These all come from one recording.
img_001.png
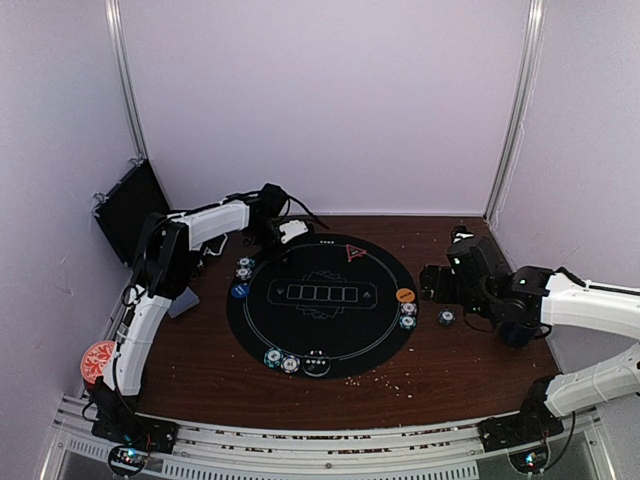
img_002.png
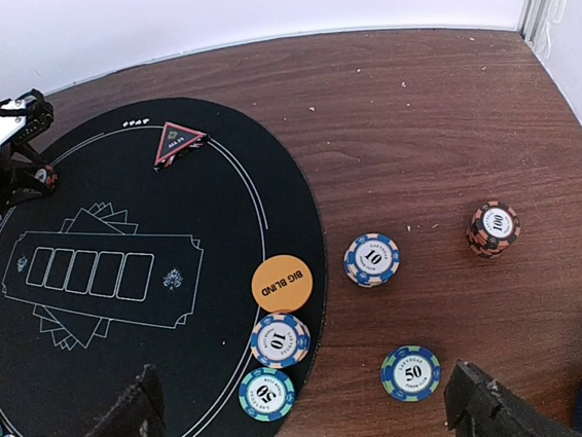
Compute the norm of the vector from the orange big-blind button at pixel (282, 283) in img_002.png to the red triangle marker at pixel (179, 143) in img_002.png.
Approx. 19.4 cm.

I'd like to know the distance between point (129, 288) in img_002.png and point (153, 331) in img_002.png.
Approx. 5.1 cm.

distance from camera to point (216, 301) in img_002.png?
Approx. 27.6 cm.

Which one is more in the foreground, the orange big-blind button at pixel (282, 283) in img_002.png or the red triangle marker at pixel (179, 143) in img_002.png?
The orange big-blind button.

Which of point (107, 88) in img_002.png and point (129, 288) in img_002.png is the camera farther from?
Point (107, 88) in img_002.png.

